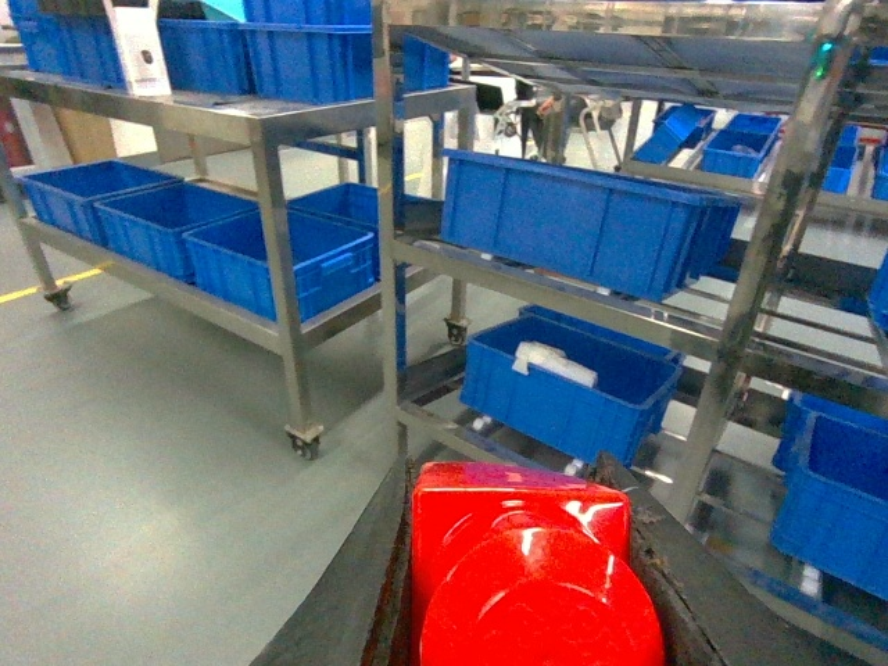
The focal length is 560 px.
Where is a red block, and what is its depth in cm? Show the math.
Position in the image: (526, 569)
Edge pixels: (410, 564), (630, 564)
Size in the image = 630 - 410 = 220 px
Physical size ≈ 2.8 cm
Depth = focal length * physical size / size in the image = 560 * 2.8 / 220 = 7.1 cm
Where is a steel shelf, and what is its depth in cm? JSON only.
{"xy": [777, 250], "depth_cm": 72.0}
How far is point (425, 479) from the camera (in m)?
0.086
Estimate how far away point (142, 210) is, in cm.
188.2
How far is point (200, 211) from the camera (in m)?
1.962
